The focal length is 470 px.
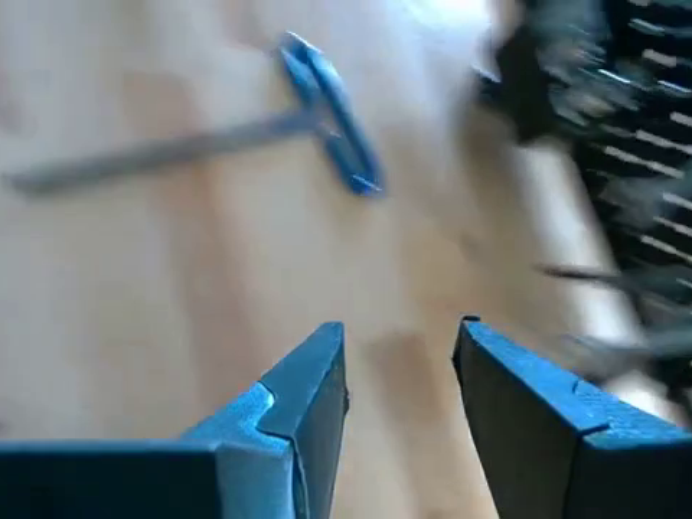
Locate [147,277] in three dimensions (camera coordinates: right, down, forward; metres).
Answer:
(-0.084, 0.008, 0.200)

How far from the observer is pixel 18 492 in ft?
0.118

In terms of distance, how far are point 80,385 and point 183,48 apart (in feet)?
0.564

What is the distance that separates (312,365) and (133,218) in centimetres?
15.5

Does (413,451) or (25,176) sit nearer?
(25,176)

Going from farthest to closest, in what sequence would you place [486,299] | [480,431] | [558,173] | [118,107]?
[558,173] > [486,299] > [118,107] > [480,431]

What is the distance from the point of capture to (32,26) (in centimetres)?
20.6

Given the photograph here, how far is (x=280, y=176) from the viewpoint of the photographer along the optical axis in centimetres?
25.2

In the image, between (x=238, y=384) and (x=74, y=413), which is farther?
(x=238, y=384)

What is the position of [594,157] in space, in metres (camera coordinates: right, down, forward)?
(0.193, -0.079, 0.354)

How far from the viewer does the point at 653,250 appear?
0.332m

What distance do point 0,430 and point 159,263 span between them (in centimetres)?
8.0

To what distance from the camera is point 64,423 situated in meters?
0.169

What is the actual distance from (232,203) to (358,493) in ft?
0.503

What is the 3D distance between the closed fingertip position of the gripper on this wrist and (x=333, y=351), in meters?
0.027

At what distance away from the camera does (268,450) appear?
51 millimetres

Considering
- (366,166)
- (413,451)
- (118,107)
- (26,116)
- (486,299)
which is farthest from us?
(486,299)

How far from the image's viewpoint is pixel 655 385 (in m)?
0.347

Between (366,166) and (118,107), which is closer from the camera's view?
(118,107)

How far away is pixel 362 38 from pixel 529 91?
120mm

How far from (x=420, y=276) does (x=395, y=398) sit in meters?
0.077

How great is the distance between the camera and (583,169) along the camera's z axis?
36.5 cm

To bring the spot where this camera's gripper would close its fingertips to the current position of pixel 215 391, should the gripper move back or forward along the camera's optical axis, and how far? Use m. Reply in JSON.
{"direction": "forward", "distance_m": 0.092}

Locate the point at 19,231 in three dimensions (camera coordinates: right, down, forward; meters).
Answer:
(-0.124, -0.011, 0.180)

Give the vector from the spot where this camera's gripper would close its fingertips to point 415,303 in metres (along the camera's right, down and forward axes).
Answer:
(0.028, 0.007, 0.170)

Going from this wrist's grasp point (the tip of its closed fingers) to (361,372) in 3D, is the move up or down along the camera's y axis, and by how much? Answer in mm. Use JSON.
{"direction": "down", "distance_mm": 40}

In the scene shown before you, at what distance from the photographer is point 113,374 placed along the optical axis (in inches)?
7.16
